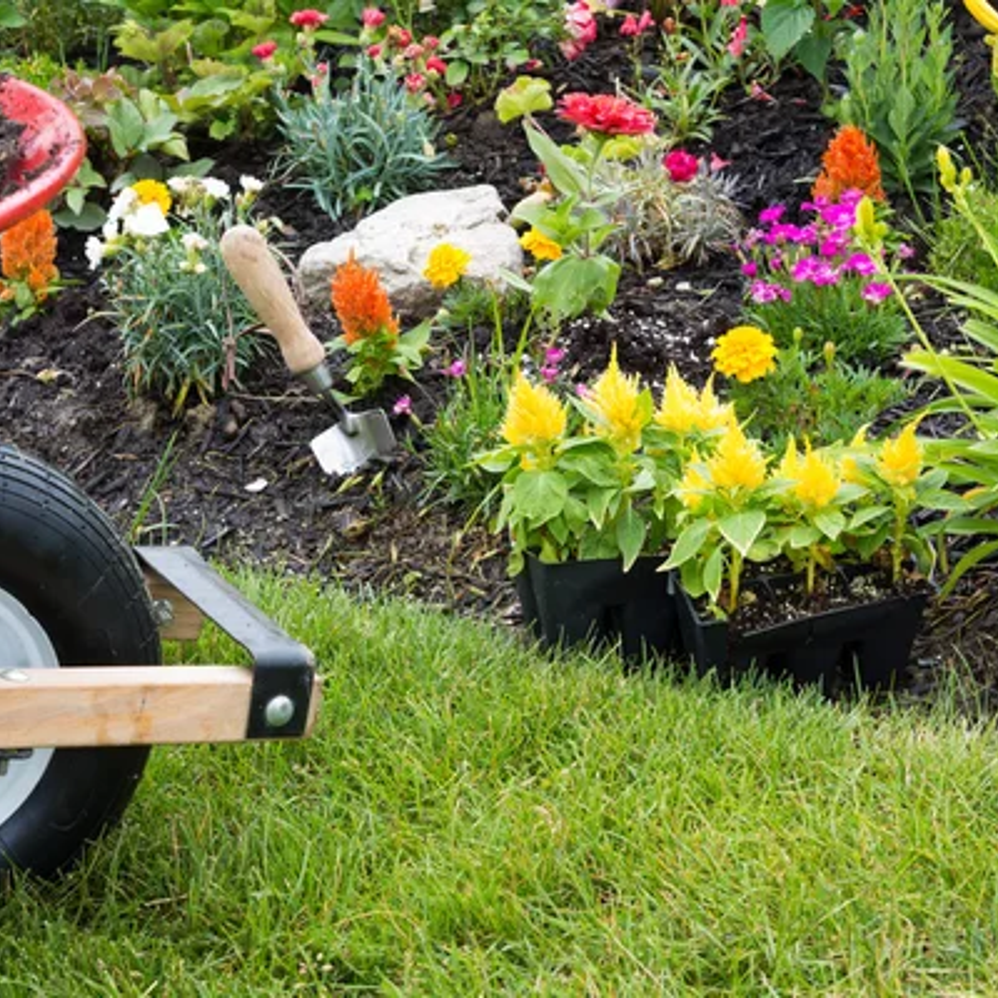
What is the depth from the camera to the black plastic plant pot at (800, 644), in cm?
286.1
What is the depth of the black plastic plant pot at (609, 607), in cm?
295.9
